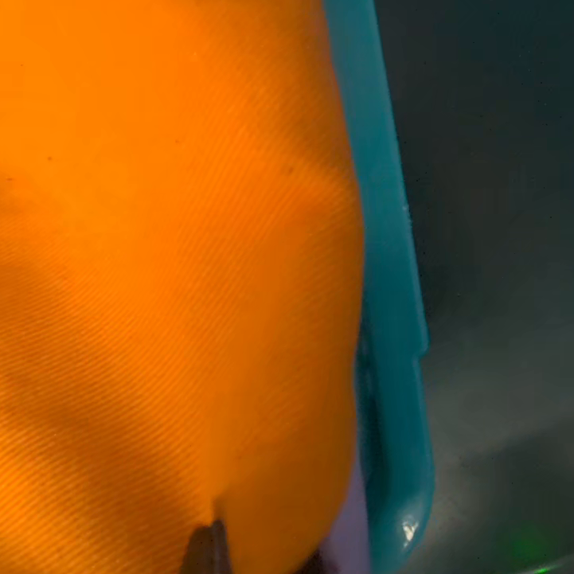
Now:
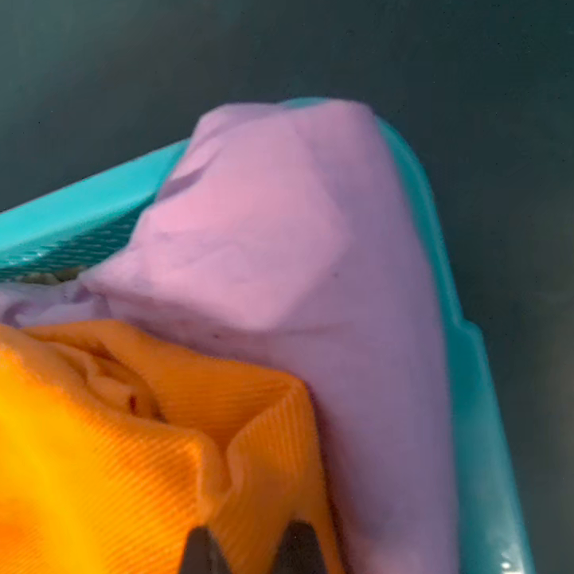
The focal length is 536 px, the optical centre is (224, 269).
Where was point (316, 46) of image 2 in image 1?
out of view
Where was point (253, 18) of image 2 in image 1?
out of view
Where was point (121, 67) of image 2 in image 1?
out of view
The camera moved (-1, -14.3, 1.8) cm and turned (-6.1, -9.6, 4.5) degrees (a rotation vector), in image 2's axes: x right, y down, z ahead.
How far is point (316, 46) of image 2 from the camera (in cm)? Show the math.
Same point in image 1: out of view, so can't triangulate
Depth by eye ≈ 24.6 cm
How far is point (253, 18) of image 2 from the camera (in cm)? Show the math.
Same point in image 1: out of view, so can't triangulate
Depth by eye ≈ 26.1 cm
